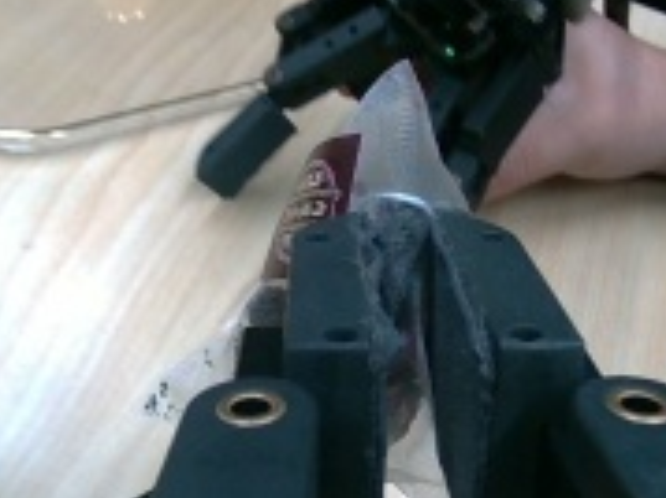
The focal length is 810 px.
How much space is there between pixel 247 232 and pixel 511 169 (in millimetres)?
102

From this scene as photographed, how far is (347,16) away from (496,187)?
0.278ft

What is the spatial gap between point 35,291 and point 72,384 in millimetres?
40

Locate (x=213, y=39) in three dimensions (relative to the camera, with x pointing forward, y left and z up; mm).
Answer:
(392, 56, 99)

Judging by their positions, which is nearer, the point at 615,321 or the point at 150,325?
the point at 150,325

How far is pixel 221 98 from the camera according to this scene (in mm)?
362

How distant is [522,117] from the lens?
27.9 centimetres

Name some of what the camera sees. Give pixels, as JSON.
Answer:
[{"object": "small clear packet", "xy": [377, 169]}]

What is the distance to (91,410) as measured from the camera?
245 mm

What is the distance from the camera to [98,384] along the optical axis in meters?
0.253

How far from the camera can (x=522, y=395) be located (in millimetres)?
81

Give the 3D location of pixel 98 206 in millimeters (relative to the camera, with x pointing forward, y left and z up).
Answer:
(305, 88, 16)

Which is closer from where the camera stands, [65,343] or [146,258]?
[65,343]

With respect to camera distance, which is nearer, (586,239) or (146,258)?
(146,258)

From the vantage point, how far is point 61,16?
381mm

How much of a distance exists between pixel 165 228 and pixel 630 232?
0.643 ft

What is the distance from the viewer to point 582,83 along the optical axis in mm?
301

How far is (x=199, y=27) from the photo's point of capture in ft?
1.299
